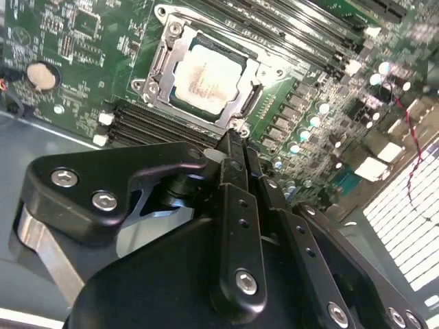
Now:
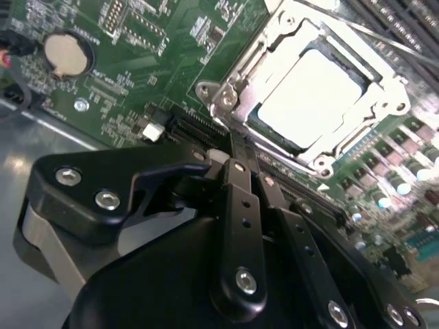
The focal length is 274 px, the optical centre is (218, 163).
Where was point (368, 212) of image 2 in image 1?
[291, 160]
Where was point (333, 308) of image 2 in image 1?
on the gripper
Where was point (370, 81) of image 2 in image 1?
[247, 58]
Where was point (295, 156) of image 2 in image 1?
[214, 122]
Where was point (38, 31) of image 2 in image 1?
[22, 64]
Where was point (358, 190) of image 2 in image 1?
[271, 141]
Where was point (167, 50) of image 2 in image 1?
[105, 62]
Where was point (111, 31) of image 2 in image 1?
[67, 56]
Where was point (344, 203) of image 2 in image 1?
[269, 156]
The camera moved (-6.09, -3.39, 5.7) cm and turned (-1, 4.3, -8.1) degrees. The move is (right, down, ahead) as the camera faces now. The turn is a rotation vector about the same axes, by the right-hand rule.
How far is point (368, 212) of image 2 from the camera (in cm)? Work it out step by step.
In image 1: (291, 160)
Lens distortion: small
With the camera's turn undone = (291, 160) rotated by (1, -4.3, 8.1) degrees = (269, 164)
Shift in x = 269 - 368 = -99 px
Pixels from centre = 269 - 218 = 51 px
Depth = (focal length * move right - pixels from centre * move ahead) / shift = (274 * (-6.09) - 51 * 5.7) / (-99) = (-1668.66 - 290.7) / (-99) = -1959.36 / (-99) = 19.8 cm
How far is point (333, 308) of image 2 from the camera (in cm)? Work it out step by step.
In image 1: it moves with the camera, so can't triangulate
Estimated depth ~ 6.5 cm
